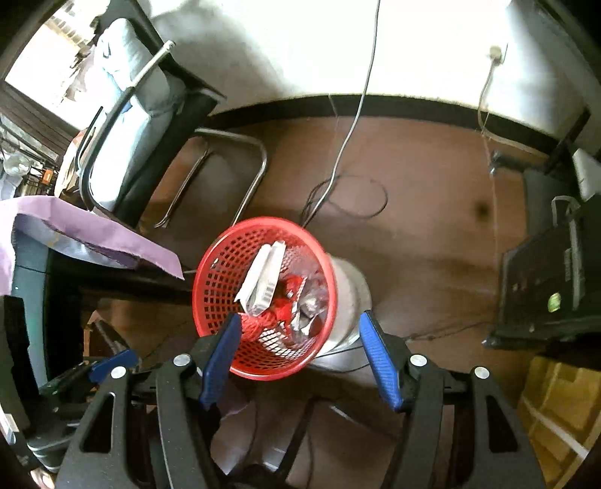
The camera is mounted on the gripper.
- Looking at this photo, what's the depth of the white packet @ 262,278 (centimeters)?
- Estimated at 29.7cm.
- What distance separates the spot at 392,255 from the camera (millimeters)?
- I'd estimate 626mm.
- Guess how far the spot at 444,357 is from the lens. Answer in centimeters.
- 50.7cm, roughly.
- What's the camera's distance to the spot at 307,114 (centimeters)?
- It's roughly 83.6cm from the lens.
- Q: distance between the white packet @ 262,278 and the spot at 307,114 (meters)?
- About 0.824m apart.
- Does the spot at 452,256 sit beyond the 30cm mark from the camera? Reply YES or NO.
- YES
